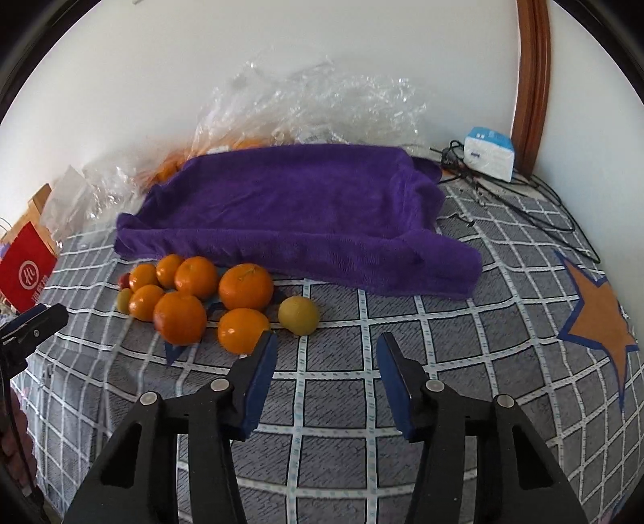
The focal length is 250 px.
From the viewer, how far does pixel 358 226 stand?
0.766 ft

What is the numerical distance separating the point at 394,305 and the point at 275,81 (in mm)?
421

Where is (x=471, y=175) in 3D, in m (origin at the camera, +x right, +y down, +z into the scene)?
(0.221, -0.153, 0.312)

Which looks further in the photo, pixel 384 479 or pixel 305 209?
pixel 305 209

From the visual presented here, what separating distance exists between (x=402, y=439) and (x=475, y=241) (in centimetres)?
18.4

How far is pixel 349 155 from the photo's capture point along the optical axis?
0.31 metres

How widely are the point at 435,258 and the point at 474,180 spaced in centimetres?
21.8

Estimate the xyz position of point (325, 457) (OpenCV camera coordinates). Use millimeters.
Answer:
(-1, 101, 110)

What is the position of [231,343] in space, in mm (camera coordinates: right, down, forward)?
(-61, 44, 146)

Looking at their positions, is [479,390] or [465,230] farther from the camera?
[465,230]

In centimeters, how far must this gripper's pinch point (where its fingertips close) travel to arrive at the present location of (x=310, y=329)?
3.5

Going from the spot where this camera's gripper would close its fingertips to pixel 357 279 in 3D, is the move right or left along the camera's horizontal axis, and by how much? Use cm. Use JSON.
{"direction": "right", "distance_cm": 2.2}

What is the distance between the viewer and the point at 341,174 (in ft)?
1.01

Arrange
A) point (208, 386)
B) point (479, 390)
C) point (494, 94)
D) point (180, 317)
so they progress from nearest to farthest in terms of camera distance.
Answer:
point (208, 386)
point (479, 390)
point (180, 317)
point (494, 94)

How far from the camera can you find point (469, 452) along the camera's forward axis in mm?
98

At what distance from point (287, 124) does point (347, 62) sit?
0.556ft

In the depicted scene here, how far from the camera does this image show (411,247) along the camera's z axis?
16.5 centimetres

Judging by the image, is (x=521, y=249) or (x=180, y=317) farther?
(x=521, y=249)

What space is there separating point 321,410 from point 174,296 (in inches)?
5.05

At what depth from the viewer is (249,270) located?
17.4 centimetres

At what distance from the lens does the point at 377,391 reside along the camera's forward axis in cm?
13.8

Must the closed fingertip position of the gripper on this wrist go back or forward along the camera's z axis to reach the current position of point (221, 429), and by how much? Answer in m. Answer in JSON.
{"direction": "back", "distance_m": 0.072}

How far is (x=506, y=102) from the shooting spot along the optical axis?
33.4 centimetres

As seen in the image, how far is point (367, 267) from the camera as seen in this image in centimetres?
17.8

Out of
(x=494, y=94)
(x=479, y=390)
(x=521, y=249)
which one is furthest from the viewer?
(x=494, y=94)

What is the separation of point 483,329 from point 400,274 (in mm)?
76

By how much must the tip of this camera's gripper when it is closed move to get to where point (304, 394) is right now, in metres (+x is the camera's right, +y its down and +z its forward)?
(-0.015, 0.036, 0.009)
